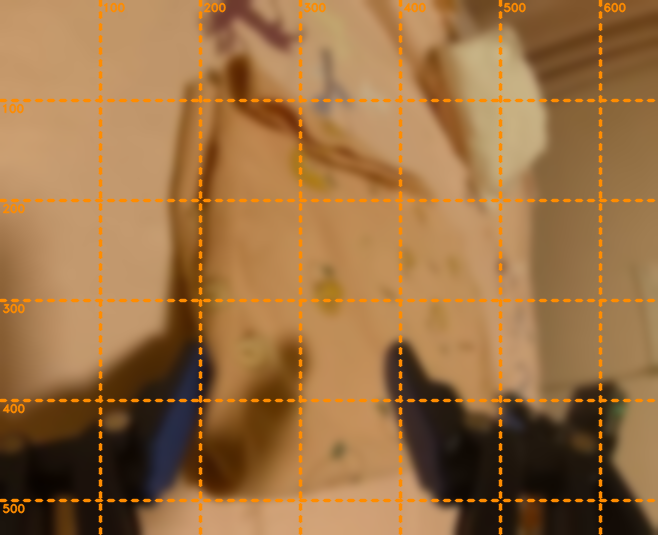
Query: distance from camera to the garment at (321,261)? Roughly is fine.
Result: ~187 millimetres
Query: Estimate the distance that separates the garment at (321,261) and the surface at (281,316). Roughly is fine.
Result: ~45 millimetres
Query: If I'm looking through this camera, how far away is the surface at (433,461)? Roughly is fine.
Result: ~78 millimetres
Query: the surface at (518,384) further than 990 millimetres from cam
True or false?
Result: false
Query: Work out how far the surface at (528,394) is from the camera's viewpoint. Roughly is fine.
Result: ~680 millimetres
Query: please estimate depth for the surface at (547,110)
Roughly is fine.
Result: ~1403 millimetres
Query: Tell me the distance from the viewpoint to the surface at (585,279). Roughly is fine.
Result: ~1104 millimetres
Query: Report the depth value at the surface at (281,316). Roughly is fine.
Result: ~150 millimetres
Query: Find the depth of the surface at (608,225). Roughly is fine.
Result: ~1106 millimetres
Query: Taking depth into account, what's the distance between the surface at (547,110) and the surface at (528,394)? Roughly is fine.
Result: ~1341 millimetres
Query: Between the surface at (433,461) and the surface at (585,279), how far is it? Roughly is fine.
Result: ~1351 millimetres
